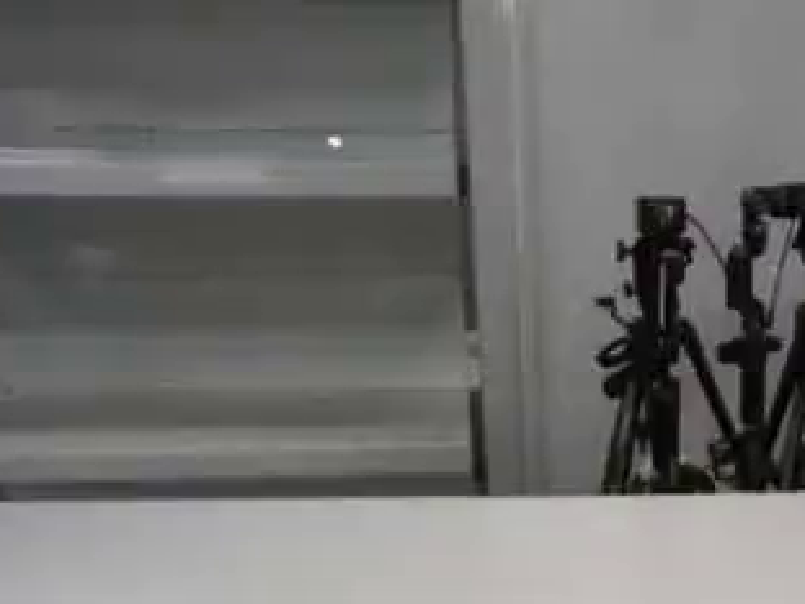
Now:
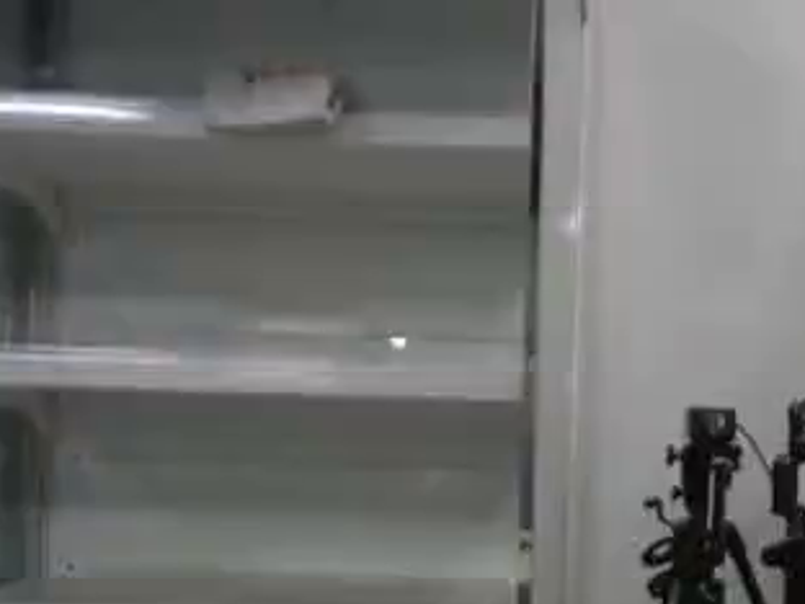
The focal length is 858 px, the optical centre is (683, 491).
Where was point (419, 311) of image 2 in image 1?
[342, 101]
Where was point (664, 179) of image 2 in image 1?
out of view
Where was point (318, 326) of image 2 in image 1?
[232, 120]
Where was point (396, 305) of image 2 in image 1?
[315, 96]
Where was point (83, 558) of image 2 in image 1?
[19, 381]
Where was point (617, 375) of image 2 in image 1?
[564, 166]
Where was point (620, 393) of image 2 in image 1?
[567, 186]
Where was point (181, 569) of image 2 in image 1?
[125, 390]
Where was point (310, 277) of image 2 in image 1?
[216, 62]
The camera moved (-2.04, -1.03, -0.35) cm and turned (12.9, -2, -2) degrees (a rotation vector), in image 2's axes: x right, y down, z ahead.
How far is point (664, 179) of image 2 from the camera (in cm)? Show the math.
Same point in image 1: out of view, so can't triangulate
Depth by eye ≈ 172.9 cm
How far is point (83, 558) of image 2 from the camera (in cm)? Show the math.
Same point in image 1: (19, 381)
Lens distortion: too large to triangulate
Depth by eye ≈ 150.4 cm
